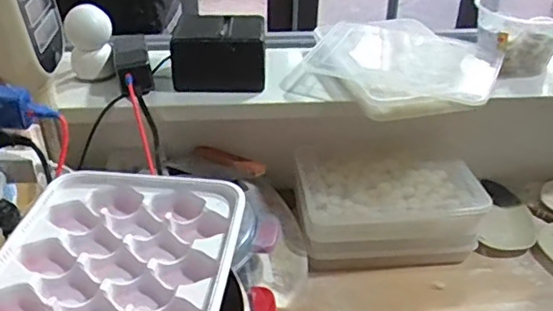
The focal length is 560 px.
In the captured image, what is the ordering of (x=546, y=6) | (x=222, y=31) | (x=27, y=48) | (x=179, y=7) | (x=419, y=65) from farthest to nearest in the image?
(x=179, y=7), (x=546, y=6), (x=419, y=65), (x=222, y=31), (x=27, y=48)

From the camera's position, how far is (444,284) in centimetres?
92.1

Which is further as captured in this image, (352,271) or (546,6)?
(546,6)

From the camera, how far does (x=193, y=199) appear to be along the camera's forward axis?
622 mm

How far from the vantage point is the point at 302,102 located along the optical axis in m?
0.881

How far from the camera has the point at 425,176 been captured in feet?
3.254

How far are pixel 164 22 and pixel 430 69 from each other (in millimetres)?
1205

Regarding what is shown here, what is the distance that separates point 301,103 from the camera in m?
0.883

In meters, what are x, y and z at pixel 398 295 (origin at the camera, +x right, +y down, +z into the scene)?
(0.197, 0.226, 0.906)

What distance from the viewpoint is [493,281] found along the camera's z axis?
3.097ft

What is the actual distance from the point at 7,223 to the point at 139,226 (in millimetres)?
159

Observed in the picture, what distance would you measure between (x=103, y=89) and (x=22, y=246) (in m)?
0.406

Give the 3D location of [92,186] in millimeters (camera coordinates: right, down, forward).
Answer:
(-208, 35, 638)

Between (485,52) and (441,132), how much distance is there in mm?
159

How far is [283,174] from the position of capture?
107.5cm

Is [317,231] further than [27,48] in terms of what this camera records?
Yes

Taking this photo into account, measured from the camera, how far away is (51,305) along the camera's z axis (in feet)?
1.593

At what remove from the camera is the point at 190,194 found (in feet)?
2.053

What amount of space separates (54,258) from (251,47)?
432 mm

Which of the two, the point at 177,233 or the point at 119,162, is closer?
the point at 177,233

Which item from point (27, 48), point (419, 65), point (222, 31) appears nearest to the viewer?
point (27, 48)

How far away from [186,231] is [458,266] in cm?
56.0

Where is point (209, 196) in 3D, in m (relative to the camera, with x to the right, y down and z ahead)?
(-0.073, 0.045, 0.617)
